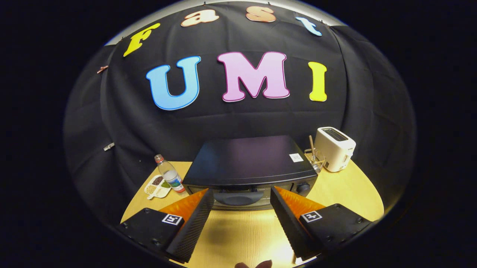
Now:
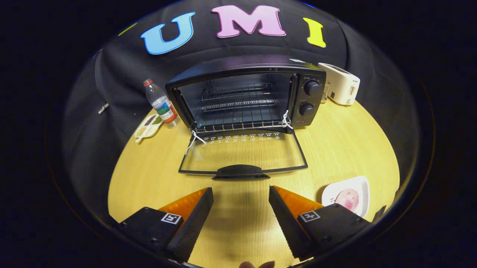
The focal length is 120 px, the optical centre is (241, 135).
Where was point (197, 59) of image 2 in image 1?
[202, 124]
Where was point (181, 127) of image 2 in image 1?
hidden
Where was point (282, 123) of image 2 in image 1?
hidden
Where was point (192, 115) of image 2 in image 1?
hidden
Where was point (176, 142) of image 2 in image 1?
hidden
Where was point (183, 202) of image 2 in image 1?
on the gripper
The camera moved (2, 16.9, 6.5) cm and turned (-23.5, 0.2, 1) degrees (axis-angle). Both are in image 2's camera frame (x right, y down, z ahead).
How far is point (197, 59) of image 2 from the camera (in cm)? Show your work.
Same point in image 1: (202, 124)
Lens distortion: too large to triangulate
Depth ≈ 49.4 cm
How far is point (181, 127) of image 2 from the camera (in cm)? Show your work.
Same point in image 1: hidden, so can't triangulate
Depth ≈ 39.9 cm
